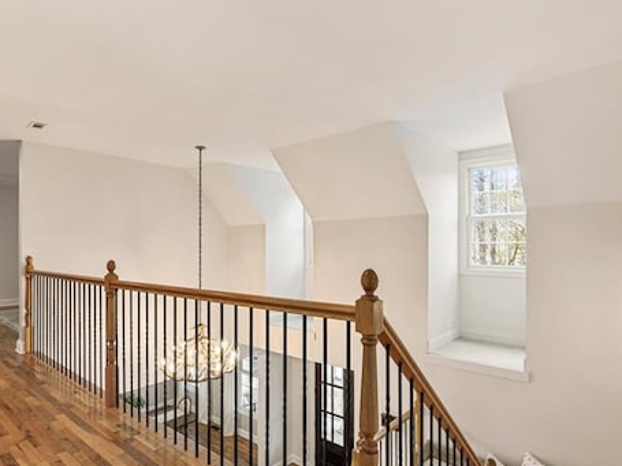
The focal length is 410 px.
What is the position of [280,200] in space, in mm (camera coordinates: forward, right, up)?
(7115, -541, 562)

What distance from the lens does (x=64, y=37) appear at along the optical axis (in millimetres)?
2403

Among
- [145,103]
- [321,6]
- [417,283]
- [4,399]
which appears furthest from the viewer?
[417,283]

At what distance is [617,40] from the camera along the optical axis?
267 centimetres

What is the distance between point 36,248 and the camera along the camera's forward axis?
4.65m

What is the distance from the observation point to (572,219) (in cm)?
412

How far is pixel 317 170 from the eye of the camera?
204 inches

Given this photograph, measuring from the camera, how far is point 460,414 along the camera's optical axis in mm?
4642

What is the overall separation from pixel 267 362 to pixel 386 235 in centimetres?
356

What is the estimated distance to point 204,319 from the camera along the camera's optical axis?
679 centimetres

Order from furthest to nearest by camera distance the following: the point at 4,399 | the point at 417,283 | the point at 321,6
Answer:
the point at 417,283, the point at 4,399, the point at 321,6

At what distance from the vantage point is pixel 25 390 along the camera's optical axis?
3180mm

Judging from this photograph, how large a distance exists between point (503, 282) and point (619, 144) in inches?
88.5

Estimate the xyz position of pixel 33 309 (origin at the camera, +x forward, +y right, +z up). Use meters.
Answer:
(4.37, -3.11, -0.86)

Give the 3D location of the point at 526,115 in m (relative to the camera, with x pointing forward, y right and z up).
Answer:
(3.58, 1.77, 0.97)

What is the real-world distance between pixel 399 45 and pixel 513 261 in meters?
3.66

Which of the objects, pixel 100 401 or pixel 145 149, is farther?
pixel 145 149

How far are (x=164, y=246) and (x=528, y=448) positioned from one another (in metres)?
5.22

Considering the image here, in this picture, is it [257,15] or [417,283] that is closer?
[257,15]

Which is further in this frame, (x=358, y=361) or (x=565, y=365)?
(x=358, y=361)

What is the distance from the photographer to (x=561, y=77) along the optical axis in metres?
3.17

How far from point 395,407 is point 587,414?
1975mm

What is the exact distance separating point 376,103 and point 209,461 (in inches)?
118
